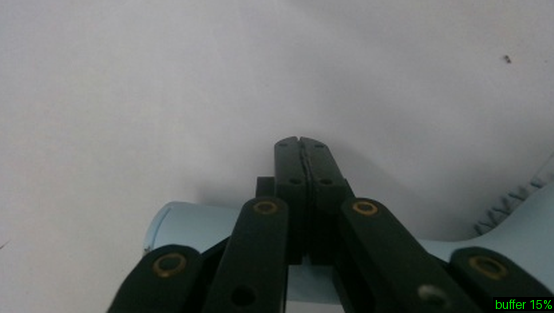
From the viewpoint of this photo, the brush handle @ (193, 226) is 9cm away.
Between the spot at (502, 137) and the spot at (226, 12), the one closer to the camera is the spot at (502, 137).
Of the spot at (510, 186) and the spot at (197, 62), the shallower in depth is the spot at (510, 186).
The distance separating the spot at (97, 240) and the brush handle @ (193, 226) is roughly 7cm.
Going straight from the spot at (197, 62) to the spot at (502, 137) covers 13cm.
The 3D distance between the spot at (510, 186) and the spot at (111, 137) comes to 16cm.
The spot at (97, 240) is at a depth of 13cm.
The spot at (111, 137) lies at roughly 13cm from the camera.
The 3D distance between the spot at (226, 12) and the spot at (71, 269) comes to 13cm.
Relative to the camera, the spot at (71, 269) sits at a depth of 13cm.
